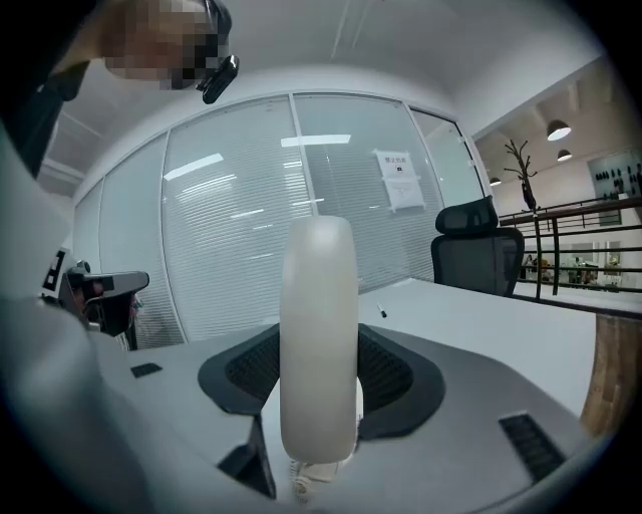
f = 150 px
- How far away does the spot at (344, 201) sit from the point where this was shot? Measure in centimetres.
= 91.4
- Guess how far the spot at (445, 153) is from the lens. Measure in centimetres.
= 110.7
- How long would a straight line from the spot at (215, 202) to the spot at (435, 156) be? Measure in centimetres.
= 183.8
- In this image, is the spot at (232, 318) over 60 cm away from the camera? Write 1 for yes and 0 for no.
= 1
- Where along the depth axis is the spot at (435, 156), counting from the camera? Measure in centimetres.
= 107.2
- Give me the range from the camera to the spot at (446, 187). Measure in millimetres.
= 1078
